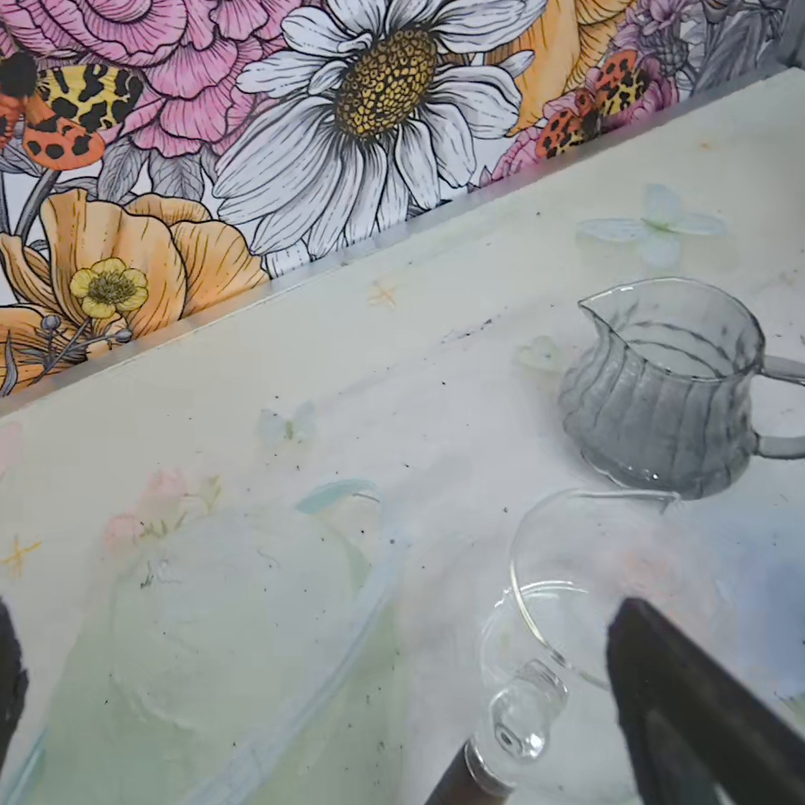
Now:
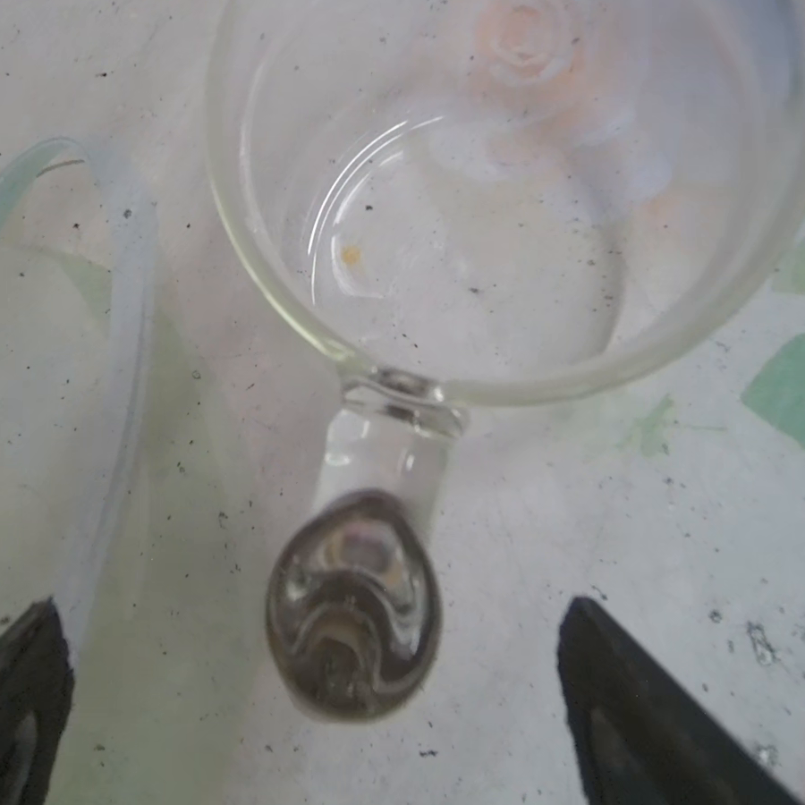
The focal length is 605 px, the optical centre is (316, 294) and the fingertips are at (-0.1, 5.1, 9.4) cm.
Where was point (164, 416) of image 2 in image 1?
[370, 663]
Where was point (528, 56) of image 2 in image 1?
[642, 587]
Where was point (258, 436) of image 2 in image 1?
[419, 709]
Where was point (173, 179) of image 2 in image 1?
[425, 538]
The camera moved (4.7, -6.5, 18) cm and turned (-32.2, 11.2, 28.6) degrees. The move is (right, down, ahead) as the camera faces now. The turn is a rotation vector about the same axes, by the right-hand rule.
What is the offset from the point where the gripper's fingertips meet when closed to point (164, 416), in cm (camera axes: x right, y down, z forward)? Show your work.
Match in image 1: (370, 663)
Lens distortion: small, but non-square pixels can throw off triangulation
Depth by eye: about 19.3 cm
Right of the camera: about -4.9 cm
Down from the camera: about 3.6 cm
Offset = (right, down, depth) - fingertips = (-4.9, 3.6, 19.3) - (-0.1, 5.1, 9.4) = (-4.8, -1.5, 9.9) cm
Between the fingers? no
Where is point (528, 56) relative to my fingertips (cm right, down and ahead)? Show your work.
Match in image 1: (642, 587)
Lens distortion: small, but non-square pixels can throw off triangulation
Depth by eye: about 18.7 cm
Right of the camera: about 6.6 cm
Down from the camera: about -6.9 cm
Offset = (right, down, depth) - fingertips = (6.6, -6.9, 18.7) - (-0.1, 5.1, 9.4) = (6.7, -12.0, 9.3) cm
Between the fingers? no
